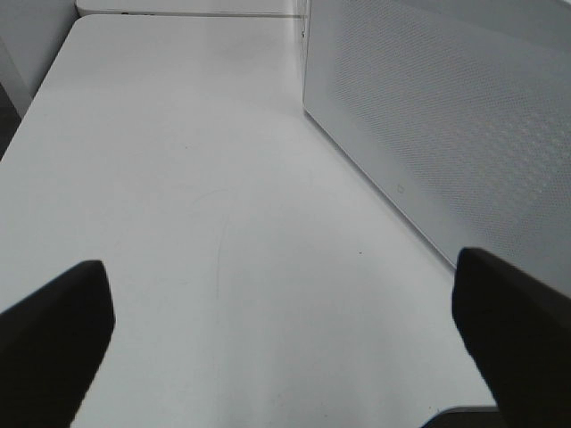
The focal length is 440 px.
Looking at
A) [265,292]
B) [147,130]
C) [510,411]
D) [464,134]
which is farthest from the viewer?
[147,130]

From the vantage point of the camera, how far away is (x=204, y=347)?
1.158ft

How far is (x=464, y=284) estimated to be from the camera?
0.117 m

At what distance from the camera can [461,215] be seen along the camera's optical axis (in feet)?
1.205

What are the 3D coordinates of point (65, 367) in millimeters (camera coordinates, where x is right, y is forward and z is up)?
(-48, 98, -38)

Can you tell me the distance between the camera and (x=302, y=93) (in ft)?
1.867

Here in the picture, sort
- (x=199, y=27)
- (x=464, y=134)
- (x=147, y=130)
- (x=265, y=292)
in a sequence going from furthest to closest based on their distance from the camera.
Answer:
1. (x=199, y=27)
2. (x=147, y=130)
3. (x=265, y=292)
4. (x=464, y=134)

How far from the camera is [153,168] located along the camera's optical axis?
478mm

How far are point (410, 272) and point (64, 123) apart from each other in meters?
0.421

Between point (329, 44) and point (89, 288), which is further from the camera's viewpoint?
point (329, 44)

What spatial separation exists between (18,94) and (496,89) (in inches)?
21.43

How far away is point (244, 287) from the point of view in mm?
388

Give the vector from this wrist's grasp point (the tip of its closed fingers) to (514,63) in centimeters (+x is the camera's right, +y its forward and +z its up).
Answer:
(14.3, 15.5, 11.3)

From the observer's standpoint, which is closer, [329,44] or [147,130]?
[329,44]

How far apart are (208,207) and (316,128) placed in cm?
16.8

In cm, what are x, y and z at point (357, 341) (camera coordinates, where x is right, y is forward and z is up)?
(6.0, 36.0, -11.9)

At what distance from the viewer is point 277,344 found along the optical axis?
0.356m

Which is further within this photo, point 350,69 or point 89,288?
point 350,69

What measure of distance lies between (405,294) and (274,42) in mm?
420

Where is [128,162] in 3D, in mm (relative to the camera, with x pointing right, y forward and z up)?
(-169, 483, 35)

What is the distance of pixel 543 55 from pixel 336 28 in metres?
0.212

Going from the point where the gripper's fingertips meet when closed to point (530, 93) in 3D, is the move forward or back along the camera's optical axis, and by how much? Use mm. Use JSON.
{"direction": "forward", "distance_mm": 153}

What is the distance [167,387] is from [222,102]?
13.51 inches

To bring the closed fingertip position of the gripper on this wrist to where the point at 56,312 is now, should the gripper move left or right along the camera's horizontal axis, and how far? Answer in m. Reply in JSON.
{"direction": "left", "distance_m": 0.048}

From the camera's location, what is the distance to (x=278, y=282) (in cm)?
39.3

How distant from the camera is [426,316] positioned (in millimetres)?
376

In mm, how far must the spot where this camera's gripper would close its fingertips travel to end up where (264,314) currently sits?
261
